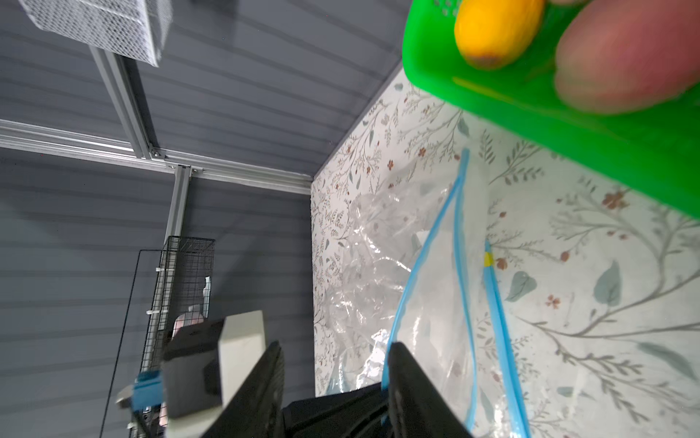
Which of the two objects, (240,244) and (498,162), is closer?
(498,162)

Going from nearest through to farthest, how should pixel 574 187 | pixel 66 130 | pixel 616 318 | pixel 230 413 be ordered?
pixel 230 413, pixel 616 318, pixel 574 187, pixel 66 130

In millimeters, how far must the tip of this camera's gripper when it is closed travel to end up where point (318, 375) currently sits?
624

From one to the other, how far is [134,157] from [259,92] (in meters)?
0.40

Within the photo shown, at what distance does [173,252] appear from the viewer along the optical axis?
610 mm

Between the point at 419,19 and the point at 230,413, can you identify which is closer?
the point at 230,413

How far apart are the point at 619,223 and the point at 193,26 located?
0.56m

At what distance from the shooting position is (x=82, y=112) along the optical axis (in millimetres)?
528

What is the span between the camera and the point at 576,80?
16.0 centimetres

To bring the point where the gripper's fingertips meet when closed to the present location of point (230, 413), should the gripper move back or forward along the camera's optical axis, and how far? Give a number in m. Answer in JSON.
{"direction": "back", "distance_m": 0.033}

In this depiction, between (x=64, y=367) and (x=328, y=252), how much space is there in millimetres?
575

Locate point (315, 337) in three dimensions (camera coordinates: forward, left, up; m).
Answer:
(0.667, 0.065, -0.309)

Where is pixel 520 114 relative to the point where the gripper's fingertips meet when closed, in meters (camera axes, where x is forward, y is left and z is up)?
(0.063, -0.117, 0.111)

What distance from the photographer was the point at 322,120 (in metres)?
0.59

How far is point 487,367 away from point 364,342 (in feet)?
0.79

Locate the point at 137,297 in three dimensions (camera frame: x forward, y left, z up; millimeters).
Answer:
(567, 466, -179)

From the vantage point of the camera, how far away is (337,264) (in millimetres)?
585

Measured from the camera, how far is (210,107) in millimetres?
538

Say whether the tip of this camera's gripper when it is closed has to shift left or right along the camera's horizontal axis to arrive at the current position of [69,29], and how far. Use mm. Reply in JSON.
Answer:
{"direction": "left", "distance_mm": 291}

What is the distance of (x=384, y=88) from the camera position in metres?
0.47

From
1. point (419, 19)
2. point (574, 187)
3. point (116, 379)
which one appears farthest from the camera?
point (116, 379)

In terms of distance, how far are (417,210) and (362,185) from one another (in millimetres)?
175

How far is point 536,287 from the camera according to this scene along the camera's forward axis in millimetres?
221

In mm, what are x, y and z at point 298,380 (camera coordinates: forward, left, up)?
(671, 111, -421)

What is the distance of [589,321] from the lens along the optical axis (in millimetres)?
188

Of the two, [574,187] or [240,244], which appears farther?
[240,244]

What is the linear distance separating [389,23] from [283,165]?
469 millimetres
